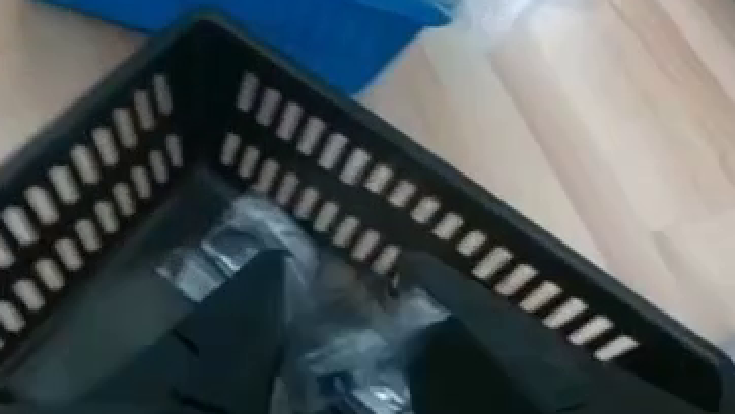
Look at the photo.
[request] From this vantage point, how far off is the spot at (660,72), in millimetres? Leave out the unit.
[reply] 274
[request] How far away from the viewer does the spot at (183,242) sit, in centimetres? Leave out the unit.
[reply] 18.5
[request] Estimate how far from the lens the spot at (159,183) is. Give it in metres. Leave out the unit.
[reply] 0.181
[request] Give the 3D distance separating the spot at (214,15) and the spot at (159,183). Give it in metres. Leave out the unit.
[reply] 0.051
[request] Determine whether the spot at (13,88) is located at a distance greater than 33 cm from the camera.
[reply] no
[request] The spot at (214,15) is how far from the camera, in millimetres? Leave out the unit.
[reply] 161
